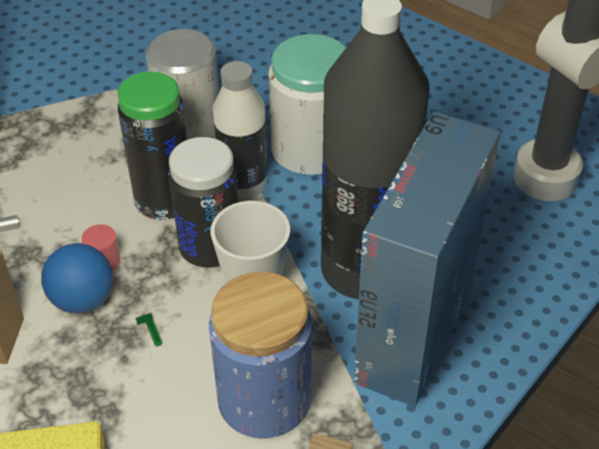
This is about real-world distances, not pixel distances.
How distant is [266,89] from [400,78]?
1.353 ft

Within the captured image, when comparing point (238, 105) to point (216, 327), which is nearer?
point (216, 327)

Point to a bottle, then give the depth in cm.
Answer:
(242, 127), 100.0 cm

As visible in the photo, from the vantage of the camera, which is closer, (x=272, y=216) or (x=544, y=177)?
(x=272, y=216)

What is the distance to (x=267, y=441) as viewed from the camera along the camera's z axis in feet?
2.878

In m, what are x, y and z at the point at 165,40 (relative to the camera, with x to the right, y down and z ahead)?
(-0.143, -0.196, 1.080)

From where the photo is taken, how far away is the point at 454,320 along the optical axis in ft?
3.134

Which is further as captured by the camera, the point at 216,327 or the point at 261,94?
the point at 261,94

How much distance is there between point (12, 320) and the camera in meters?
0.936

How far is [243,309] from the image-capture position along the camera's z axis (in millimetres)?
803

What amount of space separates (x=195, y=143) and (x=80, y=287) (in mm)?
170

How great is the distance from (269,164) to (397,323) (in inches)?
13.37

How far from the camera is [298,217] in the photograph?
3.466 ft

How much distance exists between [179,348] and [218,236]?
0.364ft

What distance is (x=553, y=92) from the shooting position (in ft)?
3.232

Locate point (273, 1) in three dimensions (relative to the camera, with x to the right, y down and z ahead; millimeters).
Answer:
(-33, -289, 1315)

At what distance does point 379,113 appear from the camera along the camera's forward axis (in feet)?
2.654

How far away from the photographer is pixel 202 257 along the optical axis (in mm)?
992
